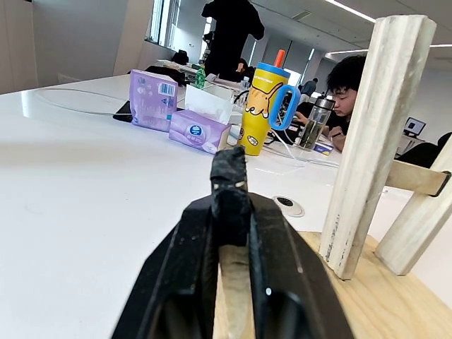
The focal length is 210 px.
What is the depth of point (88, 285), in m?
0.152
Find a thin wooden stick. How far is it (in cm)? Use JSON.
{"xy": [402, 38], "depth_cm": 14.2}
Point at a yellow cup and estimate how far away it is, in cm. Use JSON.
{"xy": [269, 90], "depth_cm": 49.1}
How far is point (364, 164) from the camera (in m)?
0.175
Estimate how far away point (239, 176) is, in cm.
7.5
